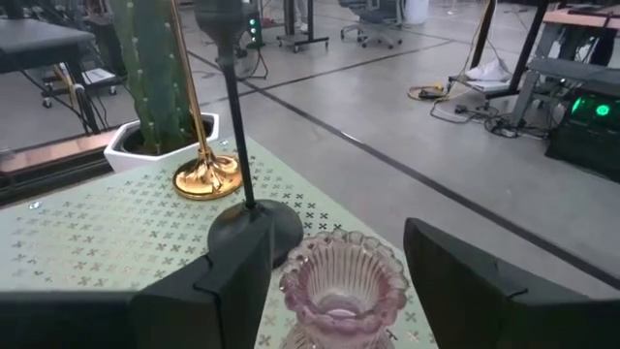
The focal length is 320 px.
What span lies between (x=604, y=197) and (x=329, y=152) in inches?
61.71

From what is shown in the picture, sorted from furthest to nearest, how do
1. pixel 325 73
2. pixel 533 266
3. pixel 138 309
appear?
pixel 325 73
pixel 533 266
pixel 138 309

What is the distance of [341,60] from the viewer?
382.0 cm

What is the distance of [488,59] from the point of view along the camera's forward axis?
117.51 inches

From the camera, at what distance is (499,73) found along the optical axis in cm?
265.6

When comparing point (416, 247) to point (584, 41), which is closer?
point (416, 247)

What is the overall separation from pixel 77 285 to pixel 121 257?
28 mm

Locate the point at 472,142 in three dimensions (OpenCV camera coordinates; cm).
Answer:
(113.2, -24.1, 221.2)

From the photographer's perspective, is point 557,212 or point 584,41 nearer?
point 557,212

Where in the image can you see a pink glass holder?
[341,281]

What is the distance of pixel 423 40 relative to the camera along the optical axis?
14.750 feet

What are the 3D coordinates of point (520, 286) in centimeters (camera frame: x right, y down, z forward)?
(4.0, 2.1, 6.0)

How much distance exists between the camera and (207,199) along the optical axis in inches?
10.45

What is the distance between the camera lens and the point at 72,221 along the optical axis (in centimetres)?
24.6

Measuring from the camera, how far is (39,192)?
519 millimetres

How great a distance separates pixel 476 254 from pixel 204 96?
3.196m

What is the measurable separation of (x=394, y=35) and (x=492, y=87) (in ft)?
7.993

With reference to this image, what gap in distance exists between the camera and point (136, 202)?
0.874 feet
